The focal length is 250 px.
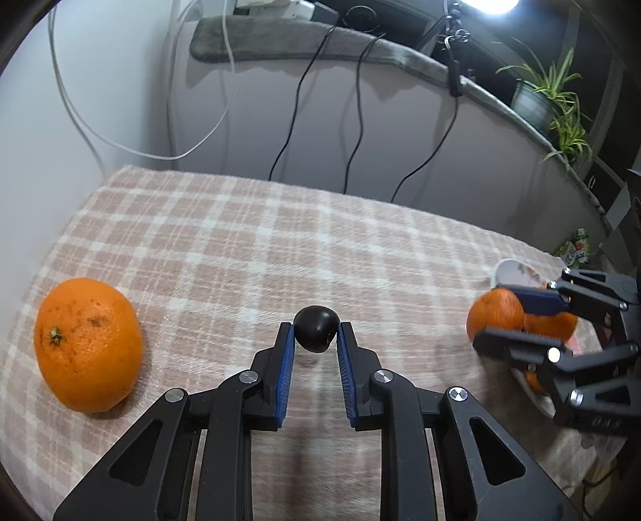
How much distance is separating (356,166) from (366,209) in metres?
0.21

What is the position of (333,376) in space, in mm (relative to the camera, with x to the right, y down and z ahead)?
(11, 65, 135)

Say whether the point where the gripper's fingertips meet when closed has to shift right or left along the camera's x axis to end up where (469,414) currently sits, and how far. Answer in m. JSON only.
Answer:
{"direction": "right", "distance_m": 0.048}

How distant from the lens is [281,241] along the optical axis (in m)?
0.19

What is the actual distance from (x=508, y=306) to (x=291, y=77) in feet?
1.28

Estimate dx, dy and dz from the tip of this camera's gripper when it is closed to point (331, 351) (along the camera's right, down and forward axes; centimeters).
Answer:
(1.0, 1.7, 1.4)

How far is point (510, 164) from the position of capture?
14.88 inches

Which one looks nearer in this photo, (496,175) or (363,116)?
(363,116)

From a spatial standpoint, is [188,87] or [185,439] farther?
[188,87]

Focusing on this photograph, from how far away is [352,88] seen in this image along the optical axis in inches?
12.10

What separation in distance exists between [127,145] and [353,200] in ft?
1.03

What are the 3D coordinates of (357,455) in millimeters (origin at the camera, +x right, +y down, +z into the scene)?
(23, 103, 104)

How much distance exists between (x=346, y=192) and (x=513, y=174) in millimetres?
398

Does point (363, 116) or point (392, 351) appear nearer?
point (392, 351)

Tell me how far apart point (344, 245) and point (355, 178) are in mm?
278

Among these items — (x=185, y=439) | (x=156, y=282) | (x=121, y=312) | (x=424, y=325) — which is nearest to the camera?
(x=185, y=439)

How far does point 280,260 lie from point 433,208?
1.417ft

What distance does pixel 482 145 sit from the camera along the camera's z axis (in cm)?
35.8

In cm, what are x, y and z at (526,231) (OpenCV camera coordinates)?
(61.6, -10.2, 52.1)

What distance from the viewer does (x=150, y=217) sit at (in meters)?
0.18

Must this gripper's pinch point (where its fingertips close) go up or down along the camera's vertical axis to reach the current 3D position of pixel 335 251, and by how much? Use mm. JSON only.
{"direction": "up", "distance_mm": 46}

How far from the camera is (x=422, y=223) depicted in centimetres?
26.1

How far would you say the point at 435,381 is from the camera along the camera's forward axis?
14.2 cm

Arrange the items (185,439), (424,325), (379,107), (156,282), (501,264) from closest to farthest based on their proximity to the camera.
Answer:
(185,439) → (156,282) → (424,325) → (501,264) → (379,107)

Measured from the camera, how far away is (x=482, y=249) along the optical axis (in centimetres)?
26.2

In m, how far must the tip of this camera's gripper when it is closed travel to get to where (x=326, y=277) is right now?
0.06

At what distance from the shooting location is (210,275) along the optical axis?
0.16 meters
